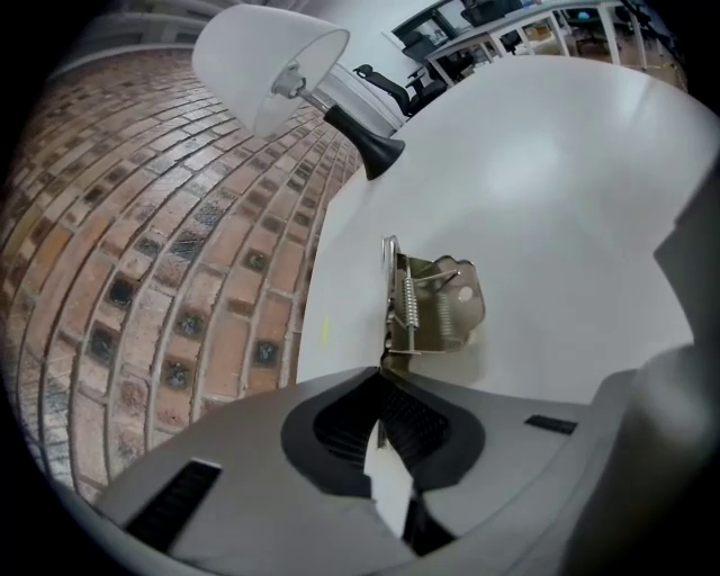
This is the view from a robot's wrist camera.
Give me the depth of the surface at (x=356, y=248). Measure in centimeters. It's 23.2 centimeters away.
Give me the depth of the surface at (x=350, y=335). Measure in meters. Roughly 0.174 meters.
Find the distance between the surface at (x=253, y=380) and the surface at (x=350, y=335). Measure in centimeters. I get 16.6 centimeters.
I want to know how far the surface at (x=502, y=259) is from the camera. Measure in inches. Roughly 3.5 inches.
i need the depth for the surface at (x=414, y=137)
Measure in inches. Approximately 9.0 inches.
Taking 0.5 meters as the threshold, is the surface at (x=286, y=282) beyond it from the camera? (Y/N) N
